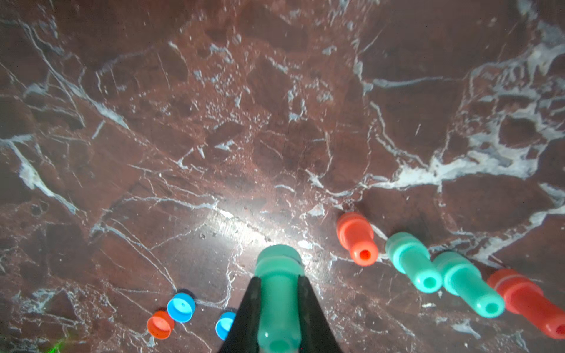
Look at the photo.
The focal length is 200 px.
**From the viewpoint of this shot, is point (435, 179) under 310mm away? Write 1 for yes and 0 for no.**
1

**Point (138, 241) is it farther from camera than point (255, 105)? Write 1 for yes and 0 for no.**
1

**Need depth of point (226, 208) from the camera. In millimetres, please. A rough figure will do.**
The depth is 178mm.

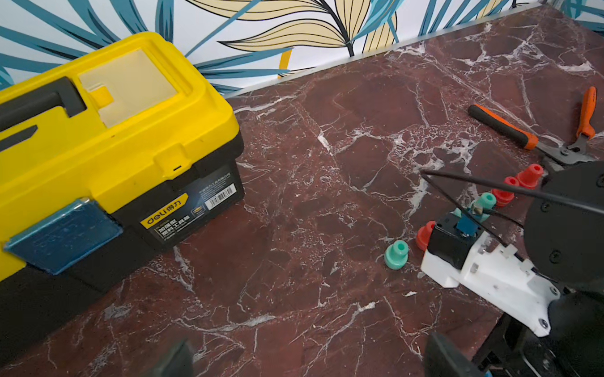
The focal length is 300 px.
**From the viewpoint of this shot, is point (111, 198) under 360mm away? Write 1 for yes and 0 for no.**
1

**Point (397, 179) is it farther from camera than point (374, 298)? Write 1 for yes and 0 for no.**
1

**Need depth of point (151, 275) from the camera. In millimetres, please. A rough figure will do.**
The depth is 384mm.

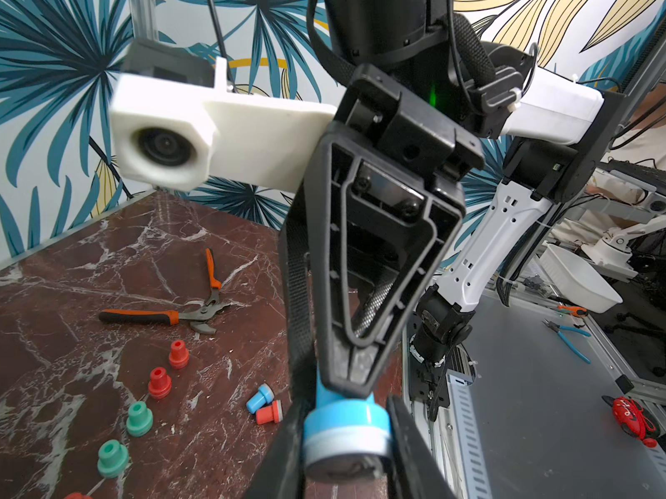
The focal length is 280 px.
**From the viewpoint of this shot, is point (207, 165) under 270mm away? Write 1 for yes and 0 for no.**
1

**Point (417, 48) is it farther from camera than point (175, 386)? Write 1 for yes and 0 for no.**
0

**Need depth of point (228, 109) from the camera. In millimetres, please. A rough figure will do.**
The depth is 112mm.

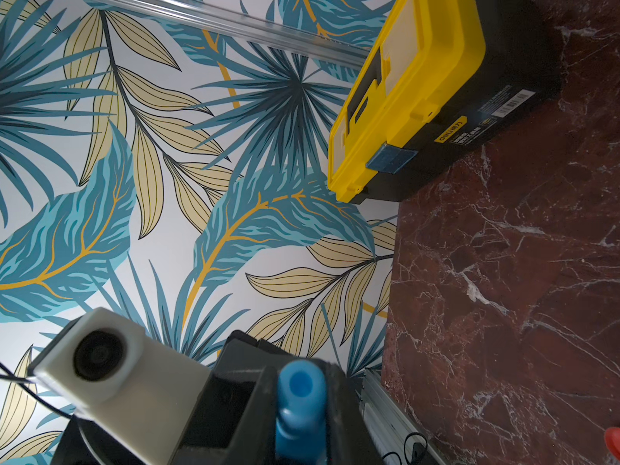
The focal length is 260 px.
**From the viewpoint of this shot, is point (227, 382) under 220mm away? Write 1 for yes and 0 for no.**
1

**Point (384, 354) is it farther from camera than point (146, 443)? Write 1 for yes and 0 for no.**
1

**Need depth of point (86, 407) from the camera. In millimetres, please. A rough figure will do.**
The depth is 113mm.

